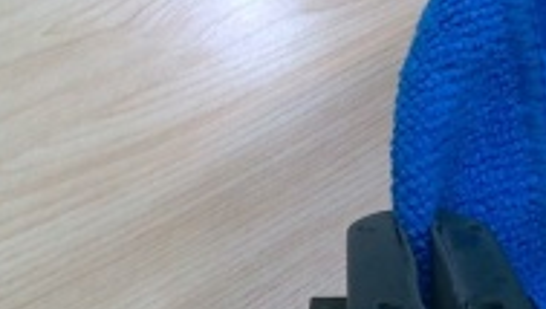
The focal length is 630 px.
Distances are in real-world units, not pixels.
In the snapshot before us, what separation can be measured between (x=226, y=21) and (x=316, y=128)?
61 millimetres

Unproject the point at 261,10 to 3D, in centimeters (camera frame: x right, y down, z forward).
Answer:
(-0.3, -5.1, 23.7)

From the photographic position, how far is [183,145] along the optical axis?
0.195 meters

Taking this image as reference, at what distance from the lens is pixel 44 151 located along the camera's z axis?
19.7cm

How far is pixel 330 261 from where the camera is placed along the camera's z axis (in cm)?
16.4

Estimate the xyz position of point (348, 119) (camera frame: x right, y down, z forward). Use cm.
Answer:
(2.4, -1.1, 19.8)

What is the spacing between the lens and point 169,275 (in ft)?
0.541

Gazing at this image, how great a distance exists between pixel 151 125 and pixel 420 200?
4.53 inches

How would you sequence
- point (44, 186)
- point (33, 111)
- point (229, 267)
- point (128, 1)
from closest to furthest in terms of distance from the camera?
point (229, 267) < point (44, 186) < point (33, 111) < point (128, 1)

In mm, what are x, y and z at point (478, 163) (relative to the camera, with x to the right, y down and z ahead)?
(40, 2, 118)

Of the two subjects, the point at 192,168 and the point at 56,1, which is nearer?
the point at 192,168

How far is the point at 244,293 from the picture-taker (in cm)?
16.0

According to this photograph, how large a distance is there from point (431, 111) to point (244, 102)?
10.6cm

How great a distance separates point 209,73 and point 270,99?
0.024m

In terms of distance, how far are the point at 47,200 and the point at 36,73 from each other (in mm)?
55

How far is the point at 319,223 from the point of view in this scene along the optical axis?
0.172m

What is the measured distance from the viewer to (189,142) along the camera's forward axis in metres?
0.195

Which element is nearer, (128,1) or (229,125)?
(229,125)

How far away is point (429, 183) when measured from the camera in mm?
107

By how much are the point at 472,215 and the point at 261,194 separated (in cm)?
7.3

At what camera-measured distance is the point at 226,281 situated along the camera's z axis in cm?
16.2

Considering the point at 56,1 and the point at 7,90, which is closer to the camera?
the point at 7,90

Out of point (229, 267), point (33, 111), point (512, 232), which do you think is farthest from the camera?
point (33, 111)
